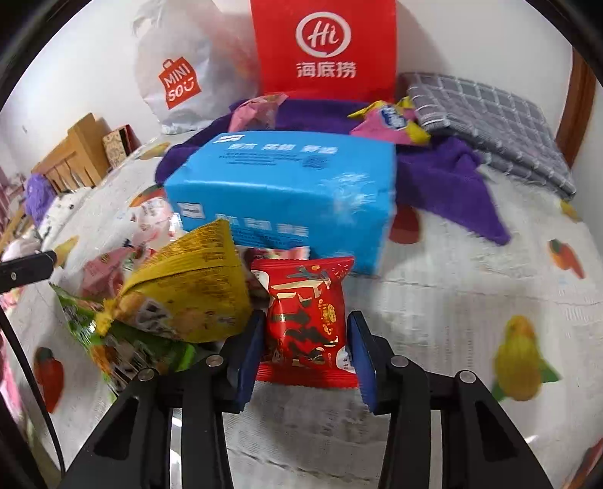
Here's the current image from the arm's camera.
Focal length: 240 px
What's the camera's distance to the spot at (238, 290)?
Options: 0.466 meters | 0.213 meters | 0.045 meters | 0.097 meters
0.097 meters
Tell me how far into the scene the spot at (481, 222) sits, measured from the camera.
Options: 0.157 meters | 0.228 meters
0.157 meters
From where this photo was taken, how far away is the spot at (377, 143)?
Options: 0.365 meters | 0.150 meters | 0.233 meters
0.150 meters
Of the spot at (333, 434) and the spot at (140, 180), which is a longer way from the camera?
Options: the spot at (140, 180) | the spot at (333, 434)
the spot at (140, 180)
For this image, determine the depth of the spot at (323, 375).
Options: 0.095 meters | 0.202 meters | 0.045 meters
0.095 meters
